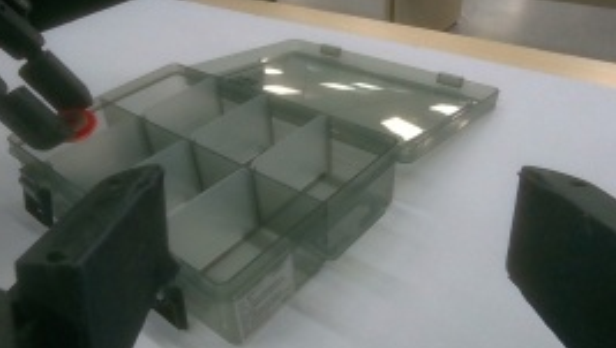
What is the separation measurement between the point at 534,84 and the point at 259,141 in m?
0.226

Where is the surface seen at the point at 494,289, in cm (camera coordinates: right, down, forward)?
(8.7, 5.4, 23.8)

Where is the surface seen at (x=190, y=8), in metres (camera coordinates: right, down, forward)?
(-0.145, -0.204, 0.607)

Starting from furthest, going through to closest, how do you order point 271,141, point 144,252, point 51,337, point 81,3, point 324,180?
point 81,3, point 271,141, point 324,180, point 144,252, point 51,337

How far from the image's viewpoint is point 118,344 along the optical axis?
7.5 centimetres

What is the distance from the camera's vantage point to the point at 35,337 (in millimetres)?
64

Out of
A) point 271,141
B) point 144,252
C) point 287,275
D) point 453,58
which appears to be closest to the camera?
point 144,252

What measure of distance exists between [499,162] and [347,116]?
0.112 m

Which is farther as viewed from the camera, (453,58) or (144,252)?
(453,58)

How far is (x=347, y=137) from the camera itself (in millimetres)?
291

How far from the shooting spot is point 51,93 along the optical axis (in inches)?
11.68

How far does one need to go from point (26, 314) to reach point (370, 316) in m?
0.182

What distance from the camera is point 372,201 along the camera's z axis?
26.7 cm

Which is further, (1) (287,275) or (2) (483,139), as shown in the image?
(2) (483,139)

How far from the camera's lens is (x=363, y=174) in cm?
24.9

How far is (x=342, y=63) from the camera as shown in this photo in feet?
1.441

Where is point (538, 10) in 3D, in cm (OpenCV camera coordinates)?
(110.9, -78.9, 241.6)

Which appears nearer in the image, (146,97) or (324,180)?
(324,180)

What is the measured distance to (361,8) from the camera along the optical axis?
2601 mm

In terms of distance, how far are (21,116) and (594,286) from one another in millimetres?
268

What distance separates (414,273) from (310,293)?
5.2cm

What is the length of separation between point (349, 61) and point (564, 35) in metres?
2.080

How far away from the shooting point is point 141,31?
54.4cm
